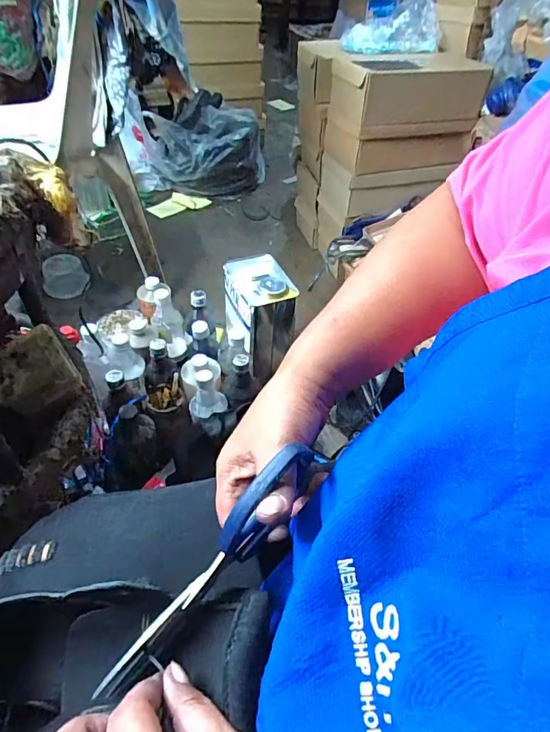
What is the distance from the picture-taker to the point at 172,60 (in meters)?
0.819

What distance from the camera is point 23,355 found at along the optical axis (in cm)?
58.1

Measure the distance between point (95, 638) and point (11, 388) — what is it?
37.5 centimetres

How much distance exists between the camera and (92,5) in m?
0.722

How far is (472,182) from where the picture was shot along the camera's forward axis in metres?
0.301

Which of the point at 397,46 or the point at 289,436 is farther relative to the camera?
the point at 397,46

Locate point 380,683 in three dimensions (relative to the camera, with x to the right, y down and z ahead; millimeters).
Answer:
(42, 125, 179)

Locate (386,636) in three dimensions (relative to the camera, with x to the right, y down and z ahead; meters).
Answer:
(0.045, 0.109, 0.183)

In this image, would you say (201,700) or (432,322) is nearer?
(201,700)

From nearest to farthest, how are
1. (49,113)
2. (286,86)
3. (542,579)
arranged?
(542,579)
(49,113)
(286,86)

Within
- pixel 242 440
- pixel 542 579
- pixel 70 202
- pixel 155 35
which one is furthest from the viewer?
pixel 155 35

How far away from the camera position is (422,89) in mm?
991

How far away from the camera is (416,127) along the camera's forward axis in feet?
3.400

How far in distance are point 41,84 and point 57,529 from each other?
5.446ft

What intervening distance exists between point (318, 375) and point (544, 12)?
968 mm

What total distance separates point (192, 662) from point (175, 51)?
91.5 centimetres

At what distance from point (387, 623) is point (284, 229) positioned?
4.454 ft

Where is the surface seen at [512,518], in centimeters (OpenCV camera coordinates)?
(7.9, 5.1, 15.2)

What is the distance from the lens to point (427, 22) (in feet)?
3.876

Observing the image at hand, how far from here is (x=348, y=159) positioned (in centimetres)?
109.4

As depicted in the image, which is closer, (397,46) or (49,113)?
(49,113)

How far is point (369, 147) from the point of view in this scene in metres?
1.025
